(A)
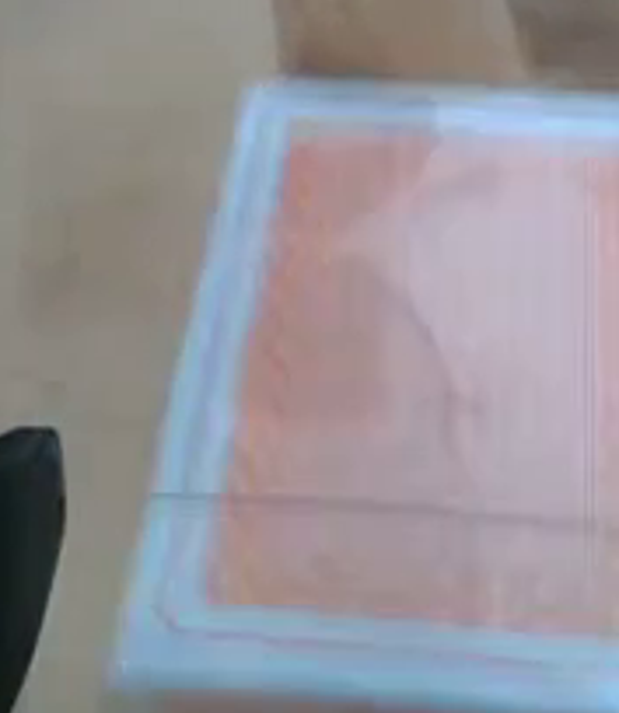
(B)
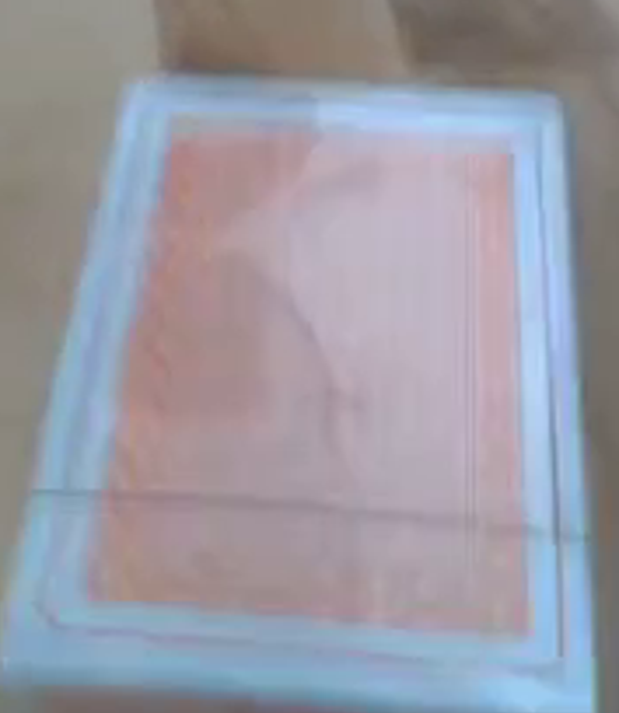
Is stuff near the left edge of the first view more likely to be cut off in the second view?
Yes.

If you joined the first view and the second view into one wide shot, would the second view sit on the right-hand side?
Yes.

